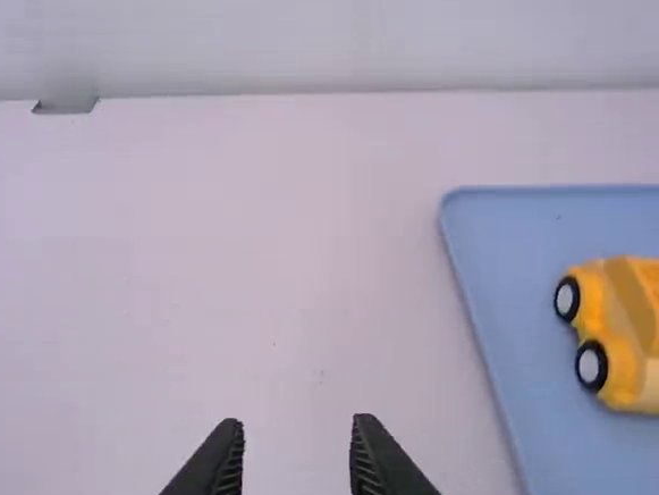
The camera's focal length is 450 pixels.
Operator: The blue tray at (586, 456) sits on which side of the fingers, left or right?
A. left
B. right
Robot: B
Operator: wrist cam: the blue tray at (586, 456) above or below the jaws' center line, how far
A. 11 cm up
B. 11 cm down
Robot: B
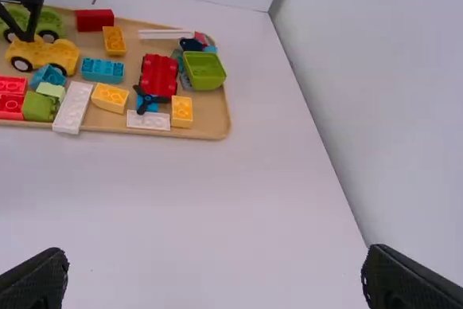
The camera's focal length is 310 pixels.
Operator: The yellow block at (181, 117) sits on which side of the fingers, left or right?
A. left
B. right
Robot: A
